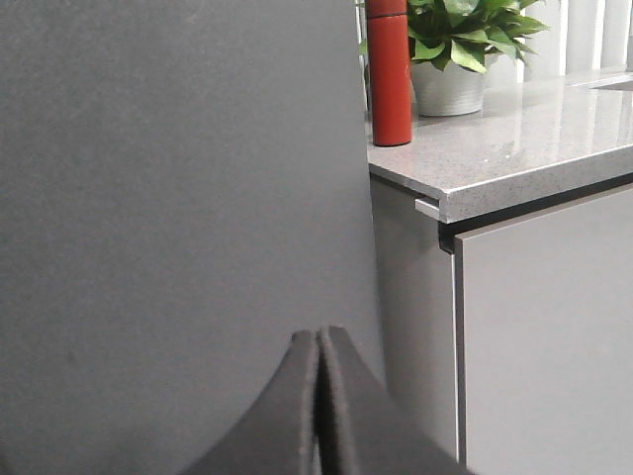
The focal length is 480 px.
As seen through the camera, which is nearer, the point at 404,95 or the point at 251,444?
the point at 251,444

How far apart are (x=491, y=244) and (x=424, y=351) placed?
21.9 cm

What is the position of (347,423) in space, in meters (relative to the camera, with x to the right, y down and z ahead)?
(0.004, 0.030, 0.075)

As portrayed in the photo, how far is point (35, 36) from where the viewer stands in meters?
0.273

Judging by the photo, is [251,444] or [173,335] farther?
[173,335]

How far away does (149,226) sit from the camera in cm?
34.3

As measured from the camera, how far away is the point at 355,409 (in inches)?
3.08

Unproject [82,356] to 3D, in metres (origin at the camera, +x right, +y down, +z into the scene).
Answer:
(-0.159, 0.086, 0.326)

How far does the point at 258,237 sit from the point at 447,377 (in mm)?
467

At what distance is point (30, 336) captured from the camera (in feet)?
0.984

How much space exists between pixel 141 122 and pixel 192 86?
0.047 metres

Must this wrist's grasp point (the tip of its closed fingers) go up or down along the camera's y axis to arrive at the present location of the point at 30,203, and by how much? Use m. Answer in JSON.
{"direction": "up", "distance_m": 0.046}

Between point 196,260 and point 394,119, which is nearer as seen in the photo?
point 196,260

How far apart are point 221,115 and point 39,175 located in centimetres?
13.6

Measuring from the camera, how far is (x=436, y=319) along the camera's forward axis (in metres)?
0.743

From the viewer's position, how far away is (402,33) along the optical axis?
0.802 meters

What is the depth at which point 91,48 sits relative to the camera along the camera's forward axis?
29.5cm

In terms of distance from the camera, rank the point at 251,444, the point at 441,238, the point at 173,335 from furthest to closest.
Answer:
the point at 441,238, the point at 173,335, the point at 251,444

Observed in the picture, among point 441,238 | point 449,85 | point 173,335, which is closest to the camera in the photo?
point 173,335

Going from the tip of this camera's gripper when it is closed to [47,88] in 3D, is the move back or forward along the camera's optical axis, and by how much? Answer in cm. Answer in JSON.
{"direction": "forward", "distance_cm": 16.4}

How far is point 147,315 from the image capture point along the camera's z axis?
1.170 ft

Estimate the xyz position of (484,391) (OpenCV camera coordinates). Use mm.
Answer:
(249, 250, 743)

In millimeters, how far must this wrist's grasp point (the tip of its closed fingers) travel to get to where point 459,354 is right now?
655

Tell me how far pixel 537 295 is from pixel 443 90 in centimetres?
46.7

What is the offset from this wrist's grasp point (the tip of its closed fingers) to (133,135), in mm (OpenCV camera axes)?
(-125, -93, 205)

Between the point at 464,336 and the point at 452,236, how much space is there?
0.152 meters

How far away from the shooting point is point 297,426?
0.243 feet
